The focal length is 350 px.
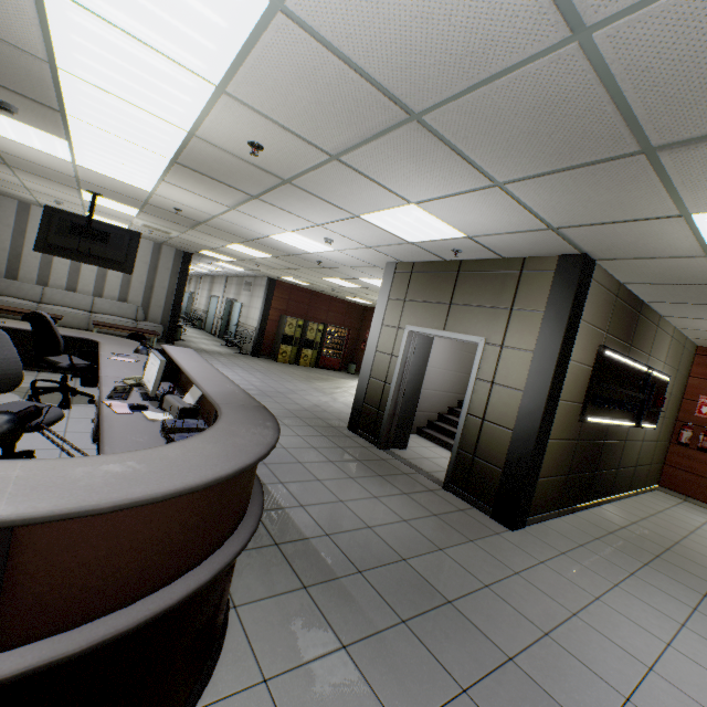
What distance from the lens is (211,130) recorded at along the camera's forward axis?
10.4 feet

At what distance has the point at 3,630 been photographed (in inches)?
36.6

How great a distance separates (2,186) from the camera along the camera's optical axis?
821cm

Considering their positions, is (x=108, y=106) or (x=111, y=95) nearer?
(x=111, y=95)

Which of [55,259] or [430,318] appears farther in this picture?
[55,259]

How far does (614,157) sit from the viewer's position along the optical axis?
2.28 metres

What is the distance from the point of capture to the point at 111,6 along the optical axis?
1984mm

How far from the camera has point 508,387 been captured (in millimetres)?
4465

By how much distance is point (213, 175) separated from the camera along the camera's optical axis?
425 cm

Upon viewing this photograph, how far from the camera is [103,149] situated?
4273 mm

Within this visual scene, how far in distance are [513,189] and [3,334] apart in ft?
14.5

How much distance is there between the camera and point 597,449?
5.34 m

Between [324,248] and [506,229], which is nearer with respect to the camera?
[506,229]

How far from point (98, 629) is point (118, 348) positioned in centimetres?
529

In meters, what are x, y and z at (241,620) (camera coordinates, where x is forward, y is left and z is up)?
(2.11, 0.67, -1.59)

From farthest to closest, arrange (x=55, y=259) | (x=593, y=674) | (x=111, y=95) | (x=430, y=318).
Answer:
(x=55, y=259)
(x=430, y=318)
(x=111, y=95)
(x=593, y=674)

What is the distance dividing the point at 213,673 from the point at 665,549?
569 centimetres

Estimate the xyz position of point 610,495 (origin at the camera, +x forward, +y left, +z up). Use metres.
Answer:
(6.11, -4.44, -2.45)

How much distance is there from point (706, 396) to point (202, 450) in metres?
10.1

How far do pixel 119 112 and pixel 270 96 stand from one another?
1.76 m

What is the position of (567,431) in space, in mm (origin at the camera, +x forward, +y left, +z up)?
(4598, -2780, -1013)

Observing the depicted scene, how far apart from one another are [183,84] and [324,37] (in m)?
1.32

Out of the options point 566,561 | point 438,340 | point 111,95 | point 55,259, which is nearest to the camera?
point 111,95
